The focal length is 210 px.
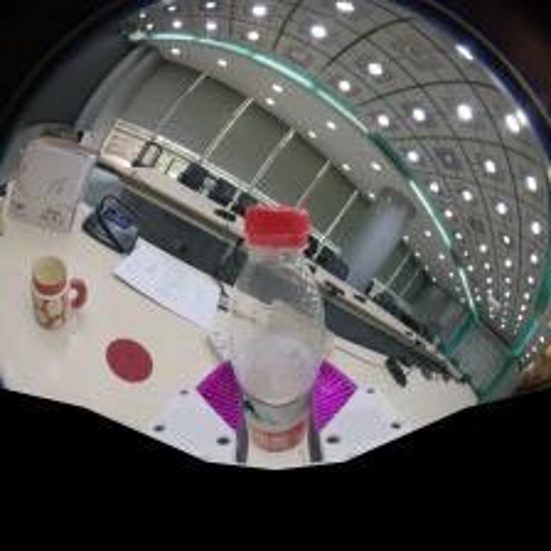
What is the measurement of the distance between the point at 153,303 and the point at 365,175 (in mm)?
5321

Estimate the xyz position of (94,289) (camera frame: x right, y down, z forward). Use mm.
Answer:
(-387, 31, 329)

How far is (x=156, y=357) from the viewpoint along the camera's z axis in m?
0.33

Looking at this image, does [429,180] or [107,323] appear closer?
[107,323]

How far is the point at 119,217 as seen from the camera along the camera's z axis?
1.716 ft

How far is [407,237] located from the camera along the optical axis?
6.21 metres

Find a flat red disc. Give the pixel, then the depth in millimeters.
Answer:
(129, 360), 276 millimeters

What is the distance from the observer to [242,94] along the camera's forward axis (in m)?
3.56

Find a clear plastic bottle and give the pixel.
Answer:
(276, 333)

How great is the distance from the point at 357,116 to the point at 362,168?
1.88 m

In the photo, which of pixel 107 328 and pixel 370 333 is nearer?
pixel 107 328

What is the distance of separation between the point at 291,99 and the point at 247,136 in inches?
61.18

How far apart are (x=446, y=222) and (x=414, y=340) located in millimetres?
2738

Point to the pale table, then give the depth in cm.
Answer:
(111, 296), 35.6 cm

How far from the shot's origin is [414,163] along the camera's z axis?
2.59 meters

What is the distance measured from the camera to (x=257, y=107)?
3.86 m

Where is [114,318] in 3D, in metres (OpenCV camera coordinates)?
(-0.315, 0.086, 0.320)

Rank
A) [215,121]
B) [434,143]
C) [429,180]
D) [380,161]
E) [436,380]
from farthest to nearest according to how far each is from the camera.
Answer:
[215,121] → [380,161] → [429,180] → [434,143] → [436,380]

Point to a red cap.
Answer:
[276,227]

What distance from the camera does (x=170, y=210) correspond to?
1488mm

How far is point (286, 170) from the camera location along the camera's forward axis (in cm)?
493.1
